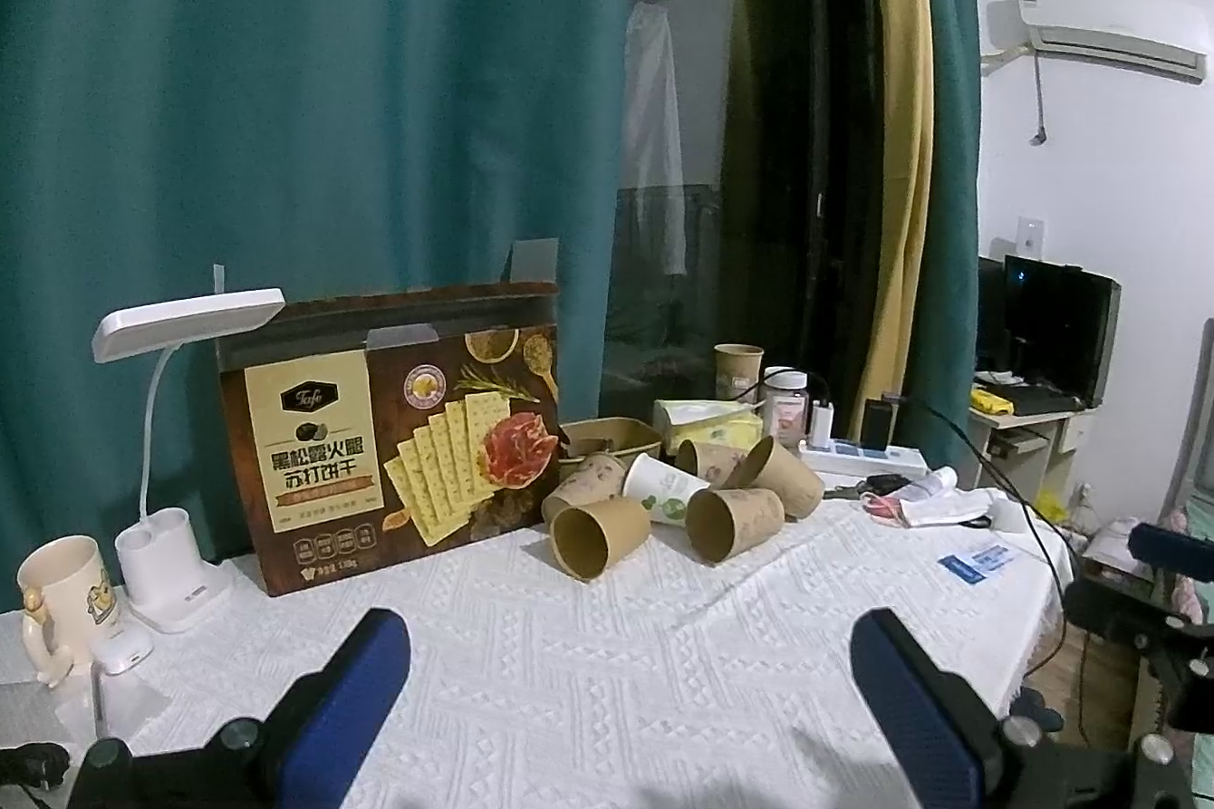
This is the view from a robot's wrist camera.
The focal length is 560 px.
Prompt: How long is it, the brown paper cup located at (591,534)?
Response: 9.5 cm

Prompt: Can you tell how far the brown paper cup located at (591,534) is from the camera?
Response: 52.9 cm

